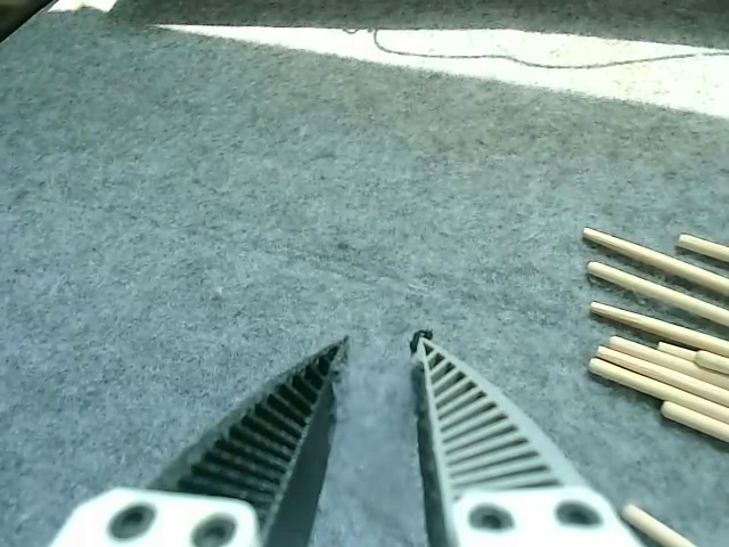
Checking: how far is the point at 68,318 from my camera right now?
Answer:
247 mm.
Please tell me the depth of the point at 256,471 as seen from the camera.
Answer:
It's about 91 mm away.
Relative to the camera, is the point at 510,397 farther off than the point at 15,130? Return a boolean.
Answer:
False
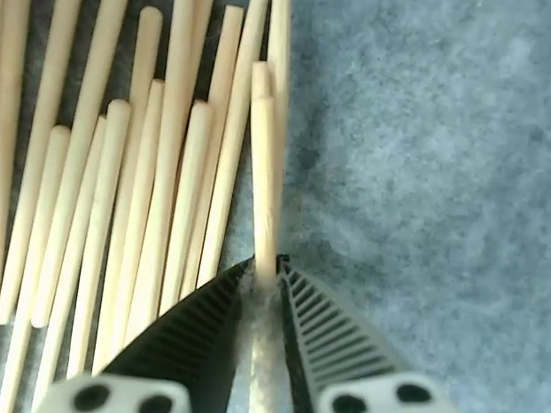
Checking: how far is the point at 406,194 from my camera right now?
Answer:
118 mm.
Please tell me the depth of the point at 539,385 as seen from the camera.
Answer:
It's about 143 mm away.
Relative to the camera, is the point at 70,323 farther off than the point at 261,276? Return a boolean.
Answer:
True
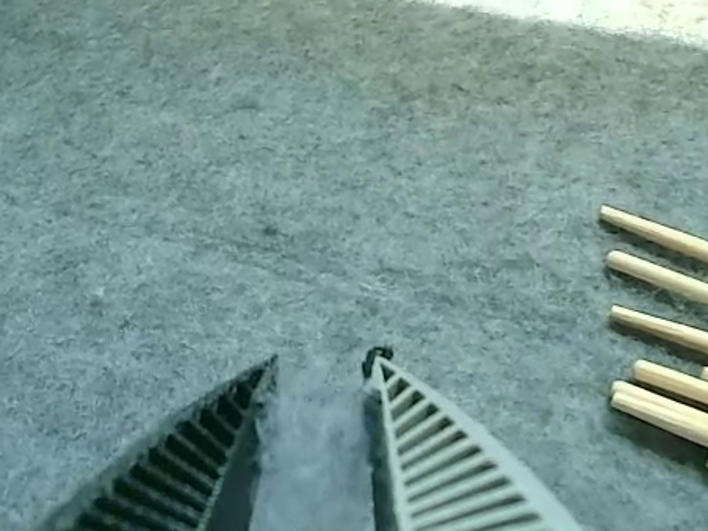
Checking: how far is the point at 558,130 from my camera right now?
Answer:
258 mm.
Please tell me the depth of the point at 188,218 as seen from the camera.
Answer:
It's about 252 mm away.
Relative to the camera, is the point at 18,470 farther off than the point at 268,191? Return a boolean.
Answer:
False
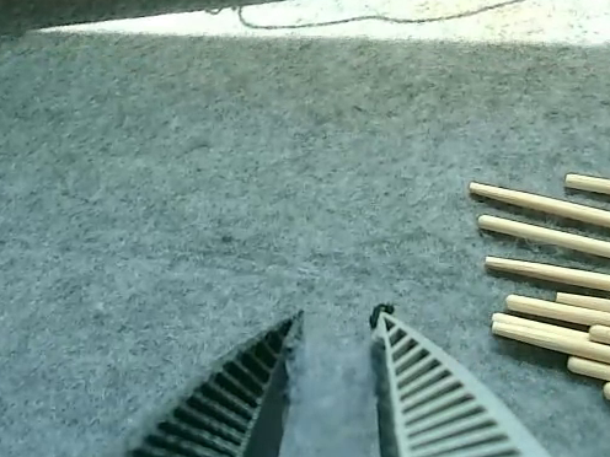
Checking: how far is the point at 308,166 from my camera right now?
Answer:
265 mm.
Please tell me the depth of the point at 530,243 as seen from the camera.
Answer:
It's about 213 mm away.
Relative to the camera, is the point at 85,444 farther off than the point at 12,296? Return a boolean.
Answer:
False
